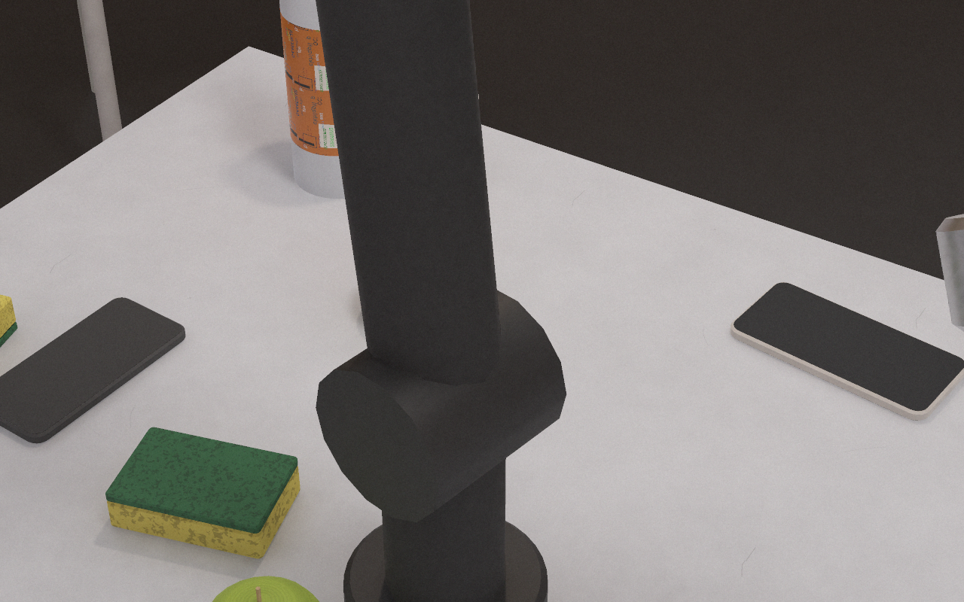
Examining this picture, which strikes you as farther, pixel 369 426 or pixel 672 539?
pixel 672 539

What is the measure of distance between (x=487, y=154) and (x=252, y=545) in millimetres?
478

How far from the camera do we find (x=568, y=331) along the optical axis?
3.970 feet

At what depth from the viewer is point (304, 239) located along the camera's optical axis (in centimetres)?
130.0

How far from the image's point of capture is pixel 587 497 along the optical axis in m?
1.08

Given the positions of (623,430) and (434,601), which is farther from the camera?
(623,430)

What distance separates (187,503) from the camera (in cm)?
103.2

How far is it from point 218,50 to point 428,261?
2.06 m

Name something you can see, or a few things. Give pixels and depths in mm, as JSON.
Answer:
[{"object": "phone", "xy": [83, 368], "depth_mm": 1166}]

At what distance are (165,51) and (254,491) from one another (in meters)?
1.86

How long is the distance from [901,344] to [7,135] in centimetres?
175.0

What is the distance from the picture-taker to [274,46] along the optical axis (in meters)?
2.80

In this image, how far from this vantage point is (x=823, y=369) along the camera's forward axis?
3.817ft

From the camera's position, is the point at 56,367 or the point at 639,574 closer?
the point at 639,574

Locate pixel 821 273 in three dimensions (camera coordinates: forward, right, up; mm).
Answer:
(1264, 253, 20)

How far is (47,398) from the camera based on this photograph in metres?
1.14

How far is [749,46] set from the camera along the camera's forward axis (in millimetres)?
2796

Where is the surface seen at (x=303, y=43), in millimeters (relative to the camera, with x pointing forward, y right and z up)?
(1265, -133, 192)
